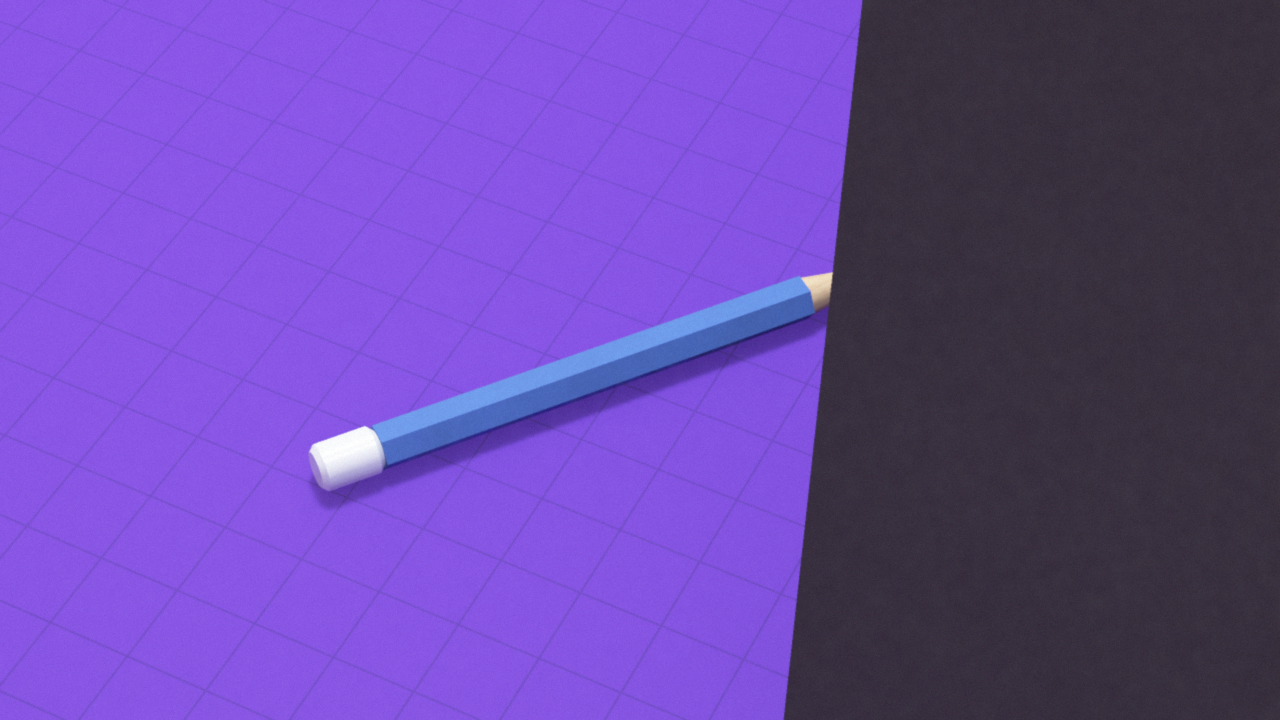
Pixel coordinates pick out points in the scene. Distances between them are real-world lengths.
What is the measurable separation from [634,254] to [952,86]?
209mm

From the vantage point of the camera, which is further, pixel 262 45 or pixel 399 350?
pixel 262 45

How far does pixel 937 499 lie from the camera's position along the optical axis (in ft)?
1.083

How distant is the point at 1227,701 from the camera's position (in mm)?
334

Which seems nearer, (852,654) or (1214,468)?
(1214,468)

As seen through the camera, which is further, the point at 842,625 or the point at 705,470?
the point at 705,470

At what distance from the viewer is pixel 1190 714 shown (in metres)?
0.339

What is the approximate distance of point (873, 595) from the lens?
34.9 centimetres

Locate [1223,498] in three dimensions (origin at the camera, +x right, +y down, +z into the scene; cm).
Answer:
(6.7, 1.6, 30.9)

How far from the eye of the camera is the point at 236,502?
0.448 meters

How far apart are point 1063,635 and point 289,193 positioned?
0.686ft

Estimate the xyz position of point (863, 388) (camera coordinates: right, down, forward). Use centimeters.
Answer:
(2.7, 0.3, 32.2)

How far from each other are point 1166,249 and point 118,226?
255mm

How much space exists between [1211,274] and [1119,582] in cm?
5.5

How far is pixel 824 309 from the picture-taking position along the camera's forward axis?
0.481 meters

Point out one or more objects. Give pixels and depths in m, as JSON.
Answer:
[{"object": "pencil", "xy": [565, 381], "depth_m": 0.458}]

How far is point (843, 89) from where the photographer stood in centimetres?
52.0

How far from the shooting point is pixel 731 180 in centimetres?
50.2
